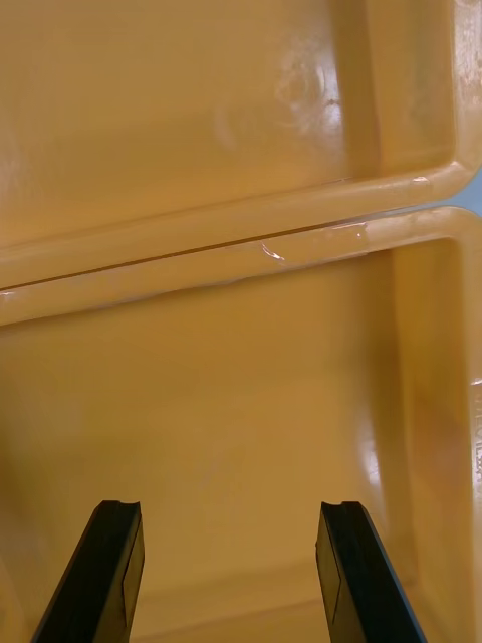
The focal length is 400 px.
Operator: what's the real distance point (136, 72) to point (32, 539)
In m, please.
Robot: 0.311 meters
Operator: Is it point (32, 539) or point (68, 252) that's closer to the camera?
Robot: Point (68, 252)
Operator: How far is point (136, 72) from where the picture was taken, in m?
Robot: 0.215 meters
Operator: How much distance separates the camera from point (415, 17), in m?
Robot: 0.182 meters
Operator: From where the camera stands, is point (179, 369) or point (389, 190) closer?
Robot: Point (389, 190)
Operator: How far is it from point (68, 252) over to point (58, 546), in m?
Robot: 0.226 meters
